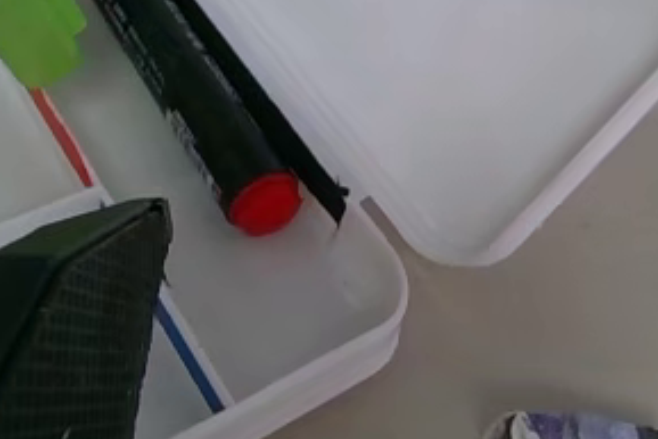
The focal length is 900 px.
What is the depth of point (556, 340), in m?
0.20
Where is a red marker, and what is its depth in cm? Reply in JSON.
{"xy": [171, 55], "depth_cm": 21.0}
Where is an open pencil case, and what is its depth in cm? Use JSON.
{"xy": [440, 55], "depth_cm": 19.3}
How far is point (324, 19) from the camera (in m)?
0.21
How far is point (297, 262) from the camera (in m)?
0.20
